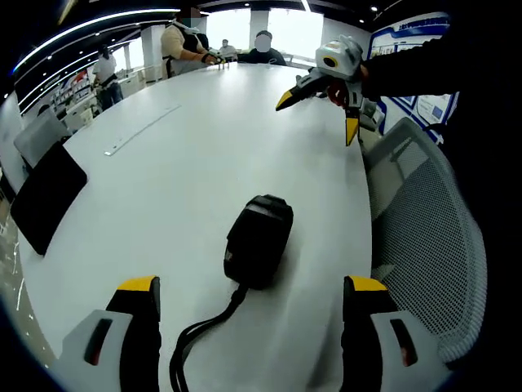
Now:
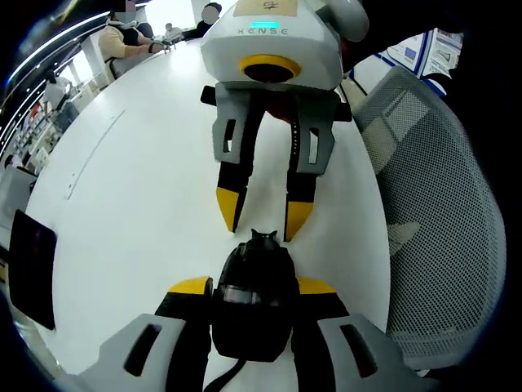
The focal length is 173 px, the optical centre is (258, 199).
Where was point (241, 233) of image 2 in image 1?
hidden
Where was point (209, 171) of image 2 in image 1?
[244, 168]
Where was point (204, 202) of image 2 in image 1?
[236, 186]
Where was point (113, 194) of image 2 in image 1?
[160, 163]
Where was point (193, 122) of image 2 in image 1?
[239, 132]
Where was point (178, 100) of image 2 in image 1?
[228, 112]
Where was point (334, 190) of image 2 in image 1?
[334, 203]
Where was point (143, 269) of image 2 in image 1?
[171, 219]
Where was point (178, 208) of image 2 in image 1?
[214, 185]
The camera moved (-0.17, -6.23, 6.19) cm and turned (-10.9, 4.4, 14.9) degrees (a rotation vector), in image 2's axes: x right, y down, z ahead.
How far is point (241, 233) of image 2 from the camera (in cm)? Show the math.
In image 1: hidden, so can't triangulate
Depth: about 18.1 cm
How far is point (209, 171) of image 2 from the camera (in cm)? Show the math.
In image 1: (244, 168)
Lens distortion: small
Corrected for the turn = (244, 168) rotated by (10.9, -4.4, -14.9) degrees = (217, 139)
Disparity in y = 139 - 171 = -32 px
Pixels from centre = 139 - 199 = -60 px
Depth = (focal length * move down - pixels from centre * move ahead) / disparity = (173 * (-6.23) - (-60) * 6.19) / (-32) = (-1077.79 - (-371.4)) / (-32) = -706.39 / (-32) = 22.1 cm
